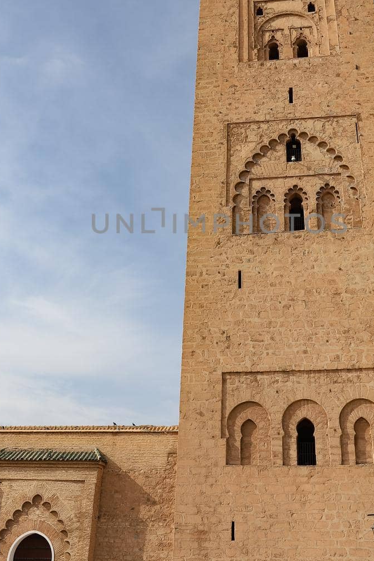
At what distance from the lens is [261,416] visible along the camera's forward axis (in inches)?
426

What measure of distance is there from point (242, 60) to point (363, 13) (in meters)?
2.90

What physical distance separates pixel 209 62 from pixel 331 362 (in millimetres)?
7115

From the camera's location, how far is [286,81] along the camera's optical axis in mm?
13258

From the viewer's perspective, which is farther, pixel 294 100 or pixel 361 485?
pixel 294 100

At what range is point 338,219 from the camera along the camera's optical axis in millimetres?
11864

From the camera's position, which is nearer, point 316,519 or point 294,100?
point 316,519

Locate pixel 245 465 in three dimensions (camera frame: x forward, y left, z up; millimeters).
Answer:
(10563, -951, -2949)

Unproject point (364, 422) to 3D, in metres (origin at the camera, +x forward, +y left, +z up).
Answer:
(10.48, -2.87, -2.28)

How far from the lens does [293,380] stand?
10.8m

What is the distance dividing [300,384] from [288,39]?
7885 mm

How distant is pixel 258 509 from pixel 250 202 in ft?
17.9

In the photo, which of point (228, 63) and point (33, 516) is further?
point (228, 63)

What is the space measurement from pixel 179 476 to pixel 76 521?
2.08 meters

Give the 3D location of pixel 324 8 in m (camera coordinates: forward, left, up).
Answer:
(14.10, -3.15, 6.23)

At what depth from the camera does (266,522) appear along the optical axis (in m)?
10.2

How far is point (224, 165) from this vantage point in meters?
12.6

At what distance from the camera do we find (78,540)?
1118cm

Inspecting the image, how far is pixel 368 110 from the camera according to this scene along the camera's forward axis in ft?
41.2

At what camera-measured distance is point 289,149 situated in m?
12.8

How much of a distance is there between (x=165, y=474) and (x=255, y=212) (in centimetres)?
505
